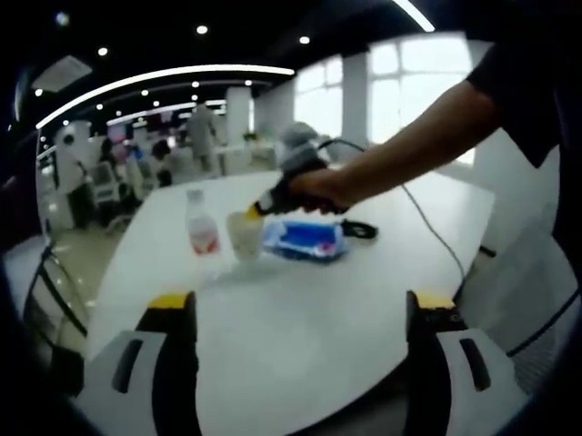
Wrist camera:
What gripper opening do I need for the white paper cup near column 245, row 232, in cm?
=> Probably around 6.0 cm.
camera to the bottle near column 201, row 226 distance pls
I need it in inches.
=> 11.2 in from the camera.
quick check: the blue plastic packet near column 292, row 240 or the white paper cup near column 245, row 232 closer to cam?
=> The white paper cup is in front.
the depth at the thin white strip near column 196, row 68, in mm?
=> I'd say 2894 mm.
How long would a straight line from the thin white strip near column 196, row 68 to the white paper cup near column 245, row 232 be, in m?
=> Straight line: 4.614 m.
